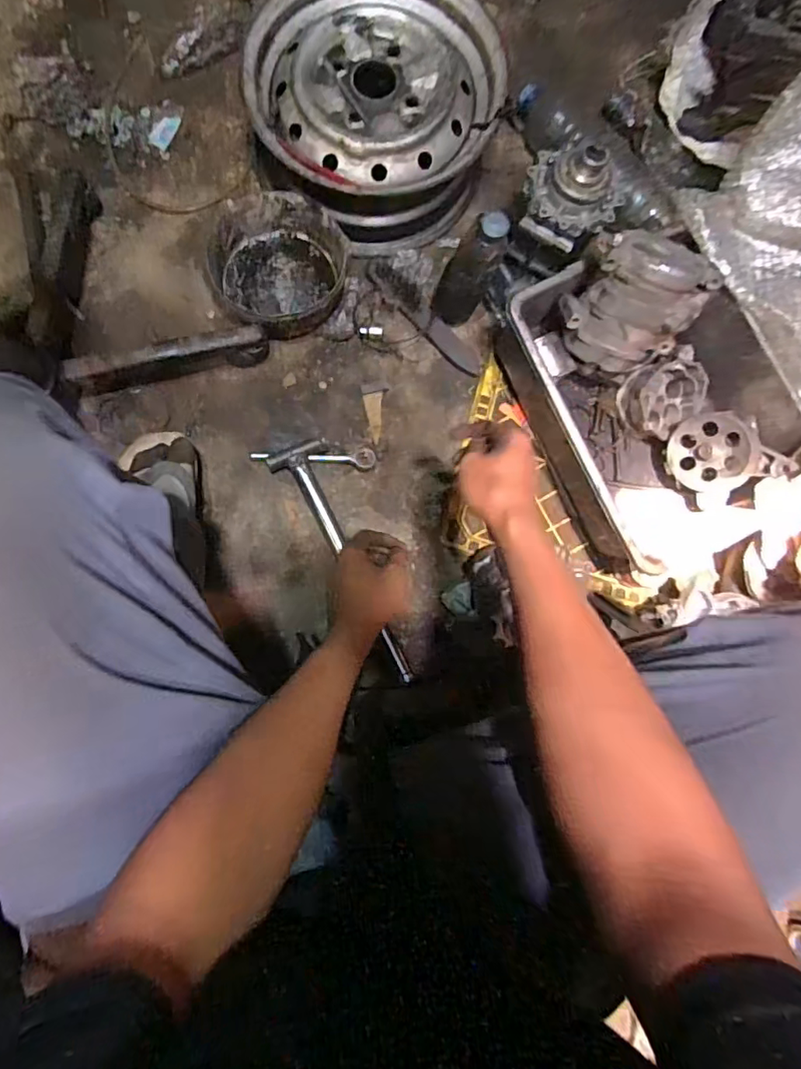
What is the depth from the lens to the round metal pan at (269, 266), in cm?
83.0
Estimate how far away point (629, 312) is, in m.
0.639
